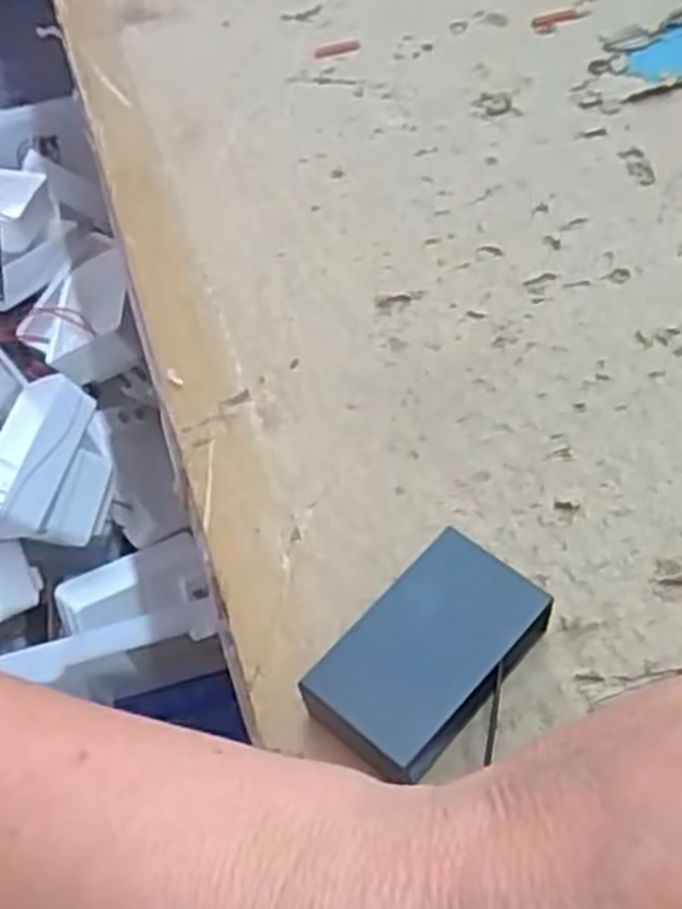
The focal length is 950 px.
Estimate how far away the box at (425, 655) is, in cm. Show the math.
Edge pixels: (505, 563), (345, 746)
Physical span ~ 5.1 cm
Span in pixels = sqrt((505 - 345)**2 + (746 - 563)**2) = 243 px
Depth = focal length * physical span / span in pixels = 950 * 5.1 / 243 = 19.9 cm
